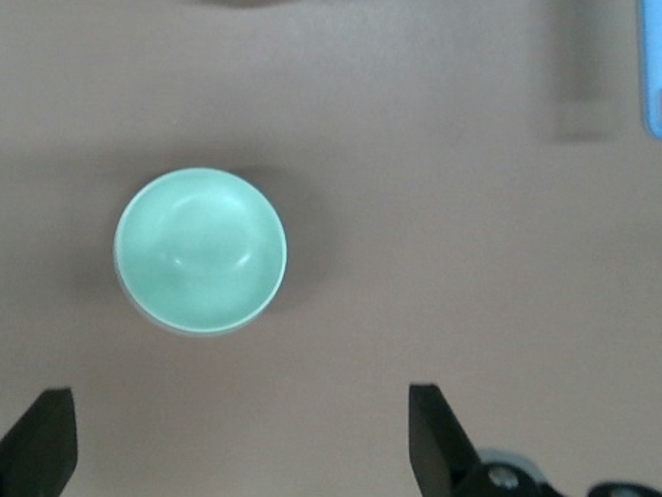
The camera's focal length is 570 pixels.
For the green bowl, the width is 13.8 cm.
The z-distance from the camera to the green bowl is 47.7 cm.
